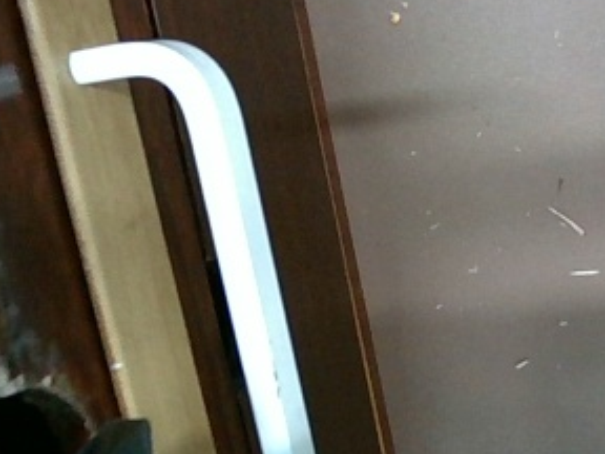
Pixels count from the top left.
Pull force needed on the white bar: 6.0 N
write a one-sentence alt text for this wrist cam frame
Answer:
A bent white bar runs over dark brown wood and a tan strip, beside a grey surface scattered with small bits of debris.
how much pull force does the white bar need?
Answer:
The white bar needs a pull force of 6.0 N.
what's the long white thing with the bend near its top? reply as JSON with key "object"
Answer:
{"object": "handle"}
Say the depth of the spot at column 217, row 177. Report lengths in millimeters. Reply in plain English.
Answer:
177 millimeters or so.
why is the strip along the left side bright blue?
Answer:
It's not blue, it's tan.
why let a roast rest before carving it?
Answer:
Resting lets the juices settle back into the meat, so less runs out when you cut it.
